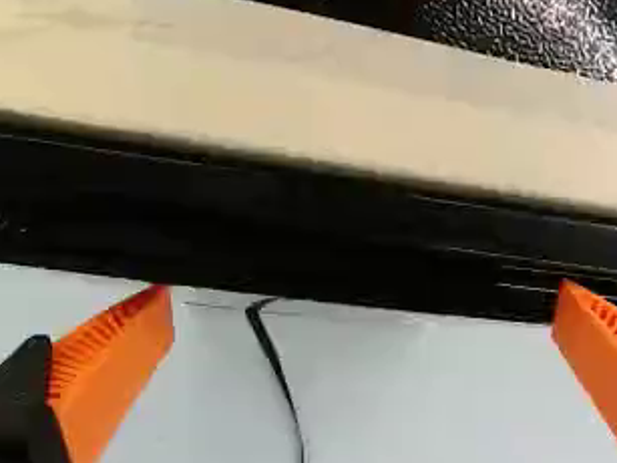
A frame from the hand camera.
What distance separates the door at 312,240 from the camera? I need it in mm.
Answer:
166 millimeters
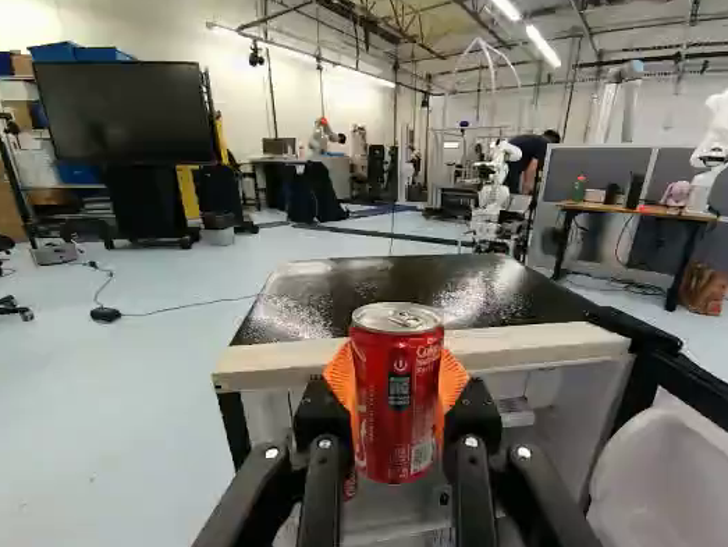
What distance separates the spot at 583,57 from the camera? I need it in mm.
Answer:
7033 millimeters
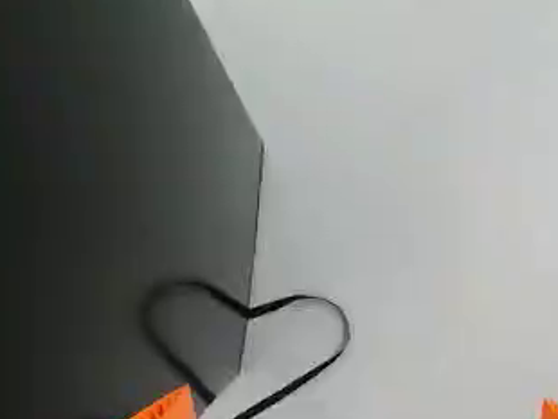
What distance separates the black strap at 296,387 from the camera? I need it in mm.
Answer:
863 millimeters
